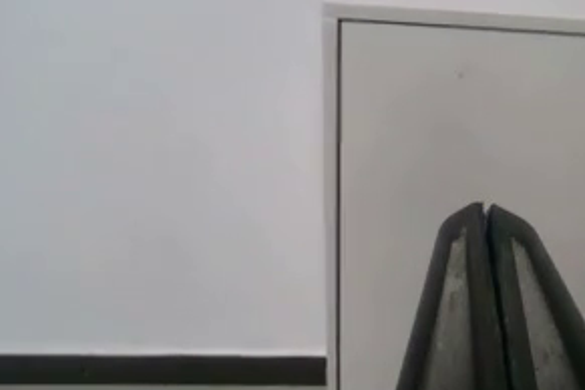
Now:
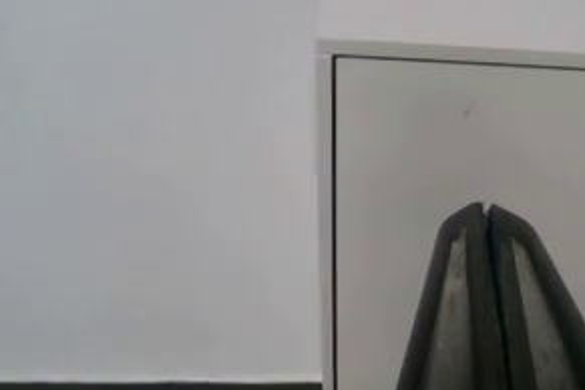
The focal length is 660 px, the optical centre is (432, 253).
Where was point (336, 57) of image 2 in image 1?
[342, 21]
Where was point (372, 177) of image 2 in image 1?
[376, 136]
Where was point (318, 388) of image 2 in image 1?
[322, 363]
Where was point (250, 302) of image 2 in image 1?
[256, 276]
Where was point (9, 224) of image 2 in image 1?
[26, 197]
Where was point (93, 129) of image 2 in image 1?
[108, 105]
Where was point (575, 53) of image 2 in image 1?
[562, 19]
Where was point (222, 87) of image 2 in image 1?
[231, 64]
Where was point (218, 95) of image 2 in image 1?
[227, 72]
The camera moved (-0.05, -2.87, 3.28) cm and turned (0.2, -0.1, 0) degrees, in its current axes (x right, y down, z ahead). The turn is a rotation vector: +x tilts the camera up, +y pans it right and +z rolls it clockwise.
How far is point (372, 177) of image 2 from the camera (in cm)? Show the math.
Match in image 1: (376, 136)
Lens distortion: small
With the camera's turn undone = (376, 136) rotated by (-0.2, 0.1, 0) degrees = (377, 138)
Shift in y = 138 − 177 = -39 px
Pixels from centre = 138 − 253 = -115 px
Depth = (focal length × move down − pixels from centre × move ahead) / shift = (660 × (-2.87) − (-115) × 3.28) / (-39) = (-1894.2 − (-377.2)) / (-39) = -1517 / (-39) = 38.9 cm
